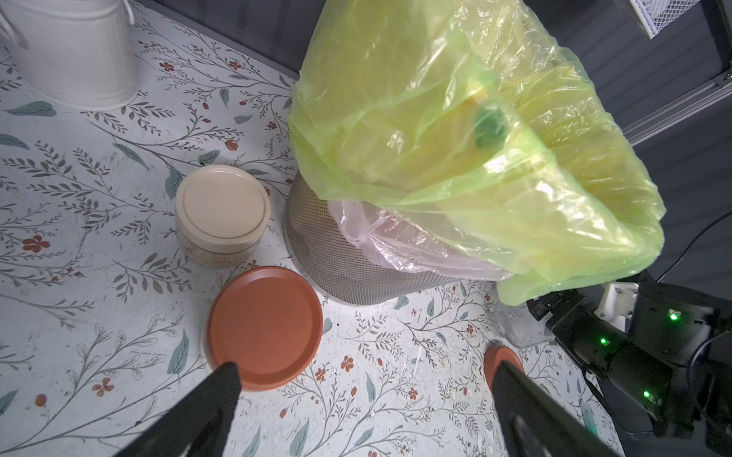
What's the z-distance of point (x=428, y=54) from the camera? Round it.

10 centimetres

So how far is point (x=146, y=184) from point (x=428, y=54)? Round it.

32 centimetres

Work out how far point (x=248, y=136) is from the camera's viewpoint. Round it.

37 centimetres

Range to point (x=636, y=253)? Round it.

13 centimetres

